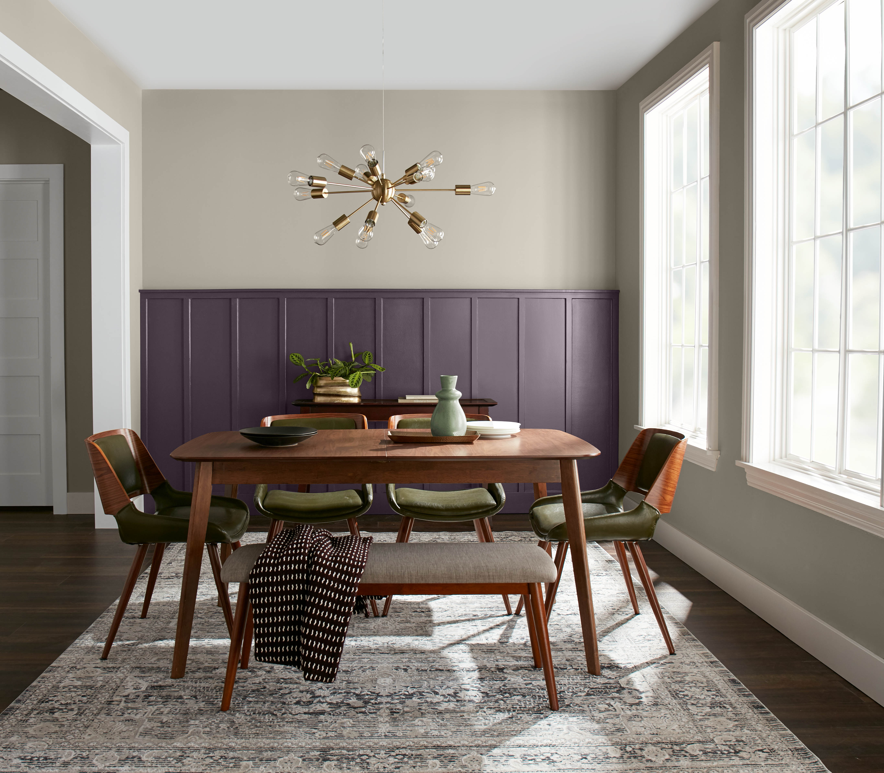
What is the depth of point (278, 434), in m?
2.744
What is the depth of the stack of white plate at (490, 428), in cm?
306.8
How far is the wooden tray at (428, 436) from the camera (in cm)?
284.4
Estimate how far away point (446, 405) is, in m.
2.912
